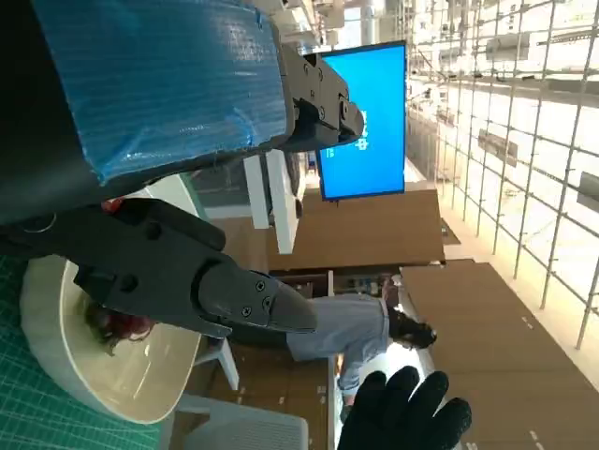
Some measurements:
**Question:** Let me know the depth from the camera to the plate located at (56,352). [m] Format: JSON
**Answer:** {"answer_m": 0.24}

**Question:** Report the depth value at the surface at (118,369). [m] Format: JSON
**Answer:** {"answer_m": 0.35}

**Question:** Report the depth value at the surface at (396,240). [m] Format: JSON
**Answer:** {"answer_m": 3.86}

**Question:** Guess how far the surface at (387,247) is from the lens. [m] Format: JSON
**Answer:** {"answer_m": 3.82}

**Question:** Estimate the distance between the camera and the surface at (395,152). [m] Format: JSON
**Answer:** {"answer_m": 1.42}

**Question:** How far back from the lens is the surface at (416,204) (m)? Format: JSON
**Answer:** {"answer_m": 4.10}

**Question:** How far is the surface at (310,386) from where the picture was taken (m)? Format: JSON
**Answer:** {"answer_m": 2.32}

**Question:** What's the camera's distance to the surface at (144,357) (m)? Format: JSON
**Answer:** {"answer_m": 0.39}

